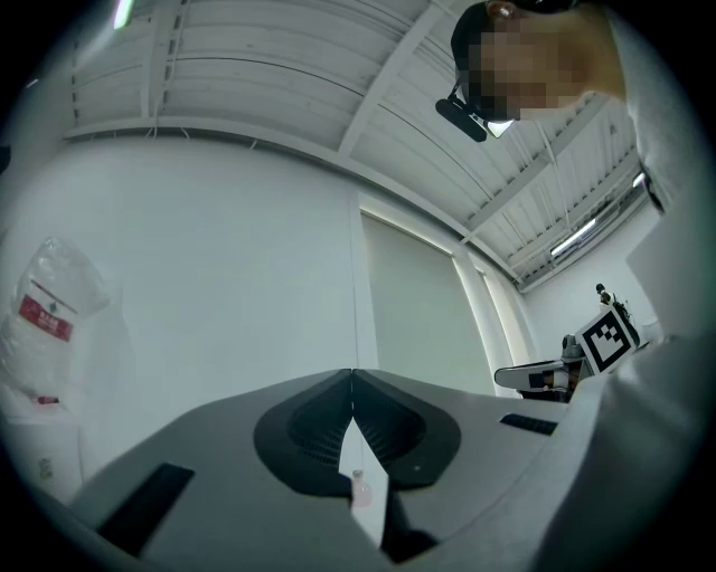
Say the depth of the spot at pixel 321,229. Give it in centimetres. Roughly is fine. Write numbers in words.
Answer: eighty-eight centimetres
Is the spot at pixel 491,227 at less than 100 centimetres from the camera?
Answer: no
distance camera the spot at pixel 408,345
Give it in centimetres. Roughly is fine. Write numbers in words.
Answer: one hundred one centimetres
camera to the spot at pixel 407,363 distance pls
Give it in centimetres. Roughly is fine. Write numbers in words.
Answer: ninety-three centimetres
Quick one: the spot at pixel 493,232 or the spot at pixel 430,170, which is farther out from the camera?
Answer: the spot at pixel 493,232
What's the distance to the spot at pixel 462,172 from the camera position? Give it in centimetres. Roughly is fine. Write numbers in words.
Answer: one hundred fifty-one centimetres
How far is the spot at pixel 430,170 from the spot at pixel 407,363? Give it in centimetres. Roughly is fine. Write numbers in words.
Answer: one hundred eighty-five centimetres
